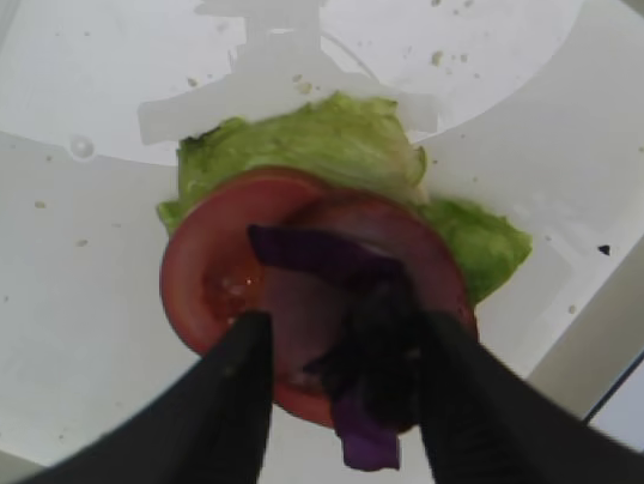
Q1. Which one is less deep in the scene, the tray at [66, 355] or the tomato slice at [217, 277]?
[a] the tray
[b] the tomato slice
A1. b

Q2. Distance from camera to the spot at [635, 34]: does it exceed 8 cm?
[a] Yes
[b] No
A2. a

